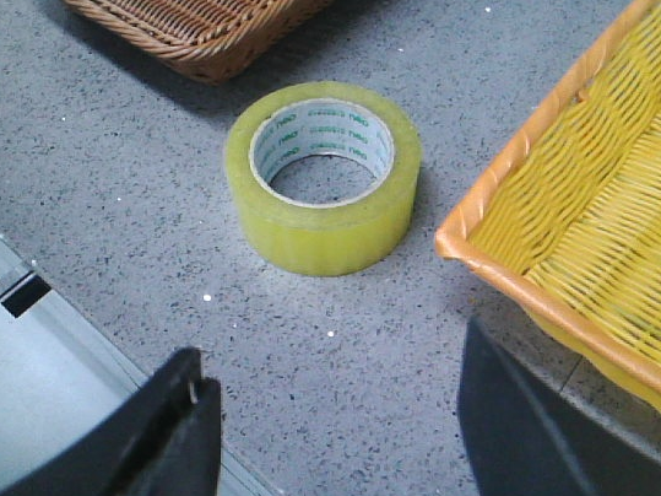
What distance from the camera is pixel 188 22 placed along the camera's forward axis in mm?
452

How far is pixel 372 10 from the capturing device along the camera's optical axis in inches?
18.74

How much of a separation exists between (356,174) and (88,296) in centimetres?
17.7

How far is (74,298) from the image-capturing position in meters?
0.344

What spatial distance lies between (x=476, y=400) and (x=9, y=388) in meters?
1.109

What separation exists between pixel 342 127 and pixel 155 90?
0.152 metres

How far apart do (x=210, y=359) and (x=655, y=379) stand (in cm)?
20.7

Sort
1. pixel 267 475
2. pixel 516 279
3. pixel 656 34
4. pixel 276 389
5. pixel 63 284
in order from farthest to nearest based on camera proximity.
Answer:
pixel 656 34 > pixel 63 284 > pixel 276 389 > pixel 267 475 > pixel 516 279

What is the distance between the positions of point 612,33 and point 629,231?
4.74 inches

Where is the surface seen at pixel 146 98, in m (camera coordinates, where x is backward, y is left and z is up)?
(-0.429, 0.132, 0.107)

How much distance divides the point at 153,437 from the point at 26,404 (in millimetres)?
1079

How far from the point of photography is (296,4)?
1.303 feet

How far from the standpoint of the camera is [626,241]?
13.42 inches

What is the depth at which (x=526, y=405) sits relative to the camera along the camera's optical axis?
8.7 centimetres

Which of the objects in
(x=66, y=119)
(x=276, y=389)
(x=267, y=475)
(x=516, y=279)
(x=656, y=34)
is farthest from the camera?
(x=66, y=119)

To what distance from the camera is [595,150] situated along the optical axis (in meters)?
0.355

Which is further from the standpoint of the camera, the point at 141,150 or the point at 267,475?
the point at 141,150

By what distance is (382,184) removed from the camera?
1.067 ft

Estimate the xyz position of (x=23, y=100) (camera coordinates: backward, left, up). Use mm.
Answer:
(-430, 220, 106)

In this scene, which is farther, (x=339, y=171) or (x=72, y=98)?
(x=72, y=98)

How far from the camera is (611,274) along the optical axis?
330mm

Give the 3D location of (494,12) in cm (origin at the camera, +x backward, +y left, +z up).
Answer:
(-47.2, -12.9, 18.5)
